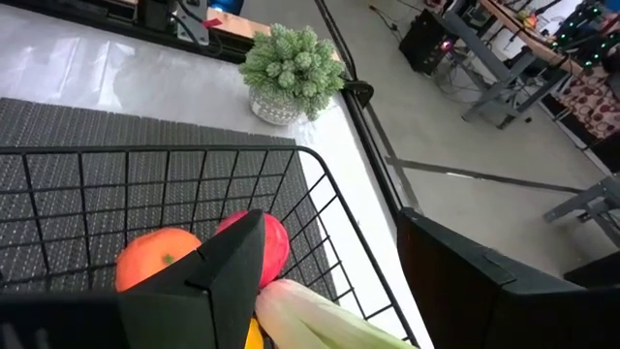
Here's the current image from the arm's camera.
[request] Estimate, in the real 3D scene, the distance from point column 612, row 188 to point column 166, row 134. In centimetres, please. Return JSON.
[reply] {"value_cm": 288.0}
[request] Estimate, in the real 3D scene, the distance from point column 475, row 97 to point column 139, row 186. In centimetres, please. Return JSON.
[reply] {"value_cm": 364.8}
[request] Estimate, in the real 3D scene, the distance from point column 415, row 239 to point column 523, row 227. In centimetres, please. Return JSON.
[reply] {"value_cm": 270.1}
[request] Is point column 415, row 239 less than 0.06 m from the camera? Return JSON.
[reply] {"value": false}
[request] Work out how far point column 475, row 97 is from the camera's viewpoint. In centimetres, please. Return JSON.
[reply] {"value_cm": 331.7}
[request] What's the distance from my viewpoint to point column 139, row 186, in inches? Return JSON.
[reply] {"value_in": 13.4}
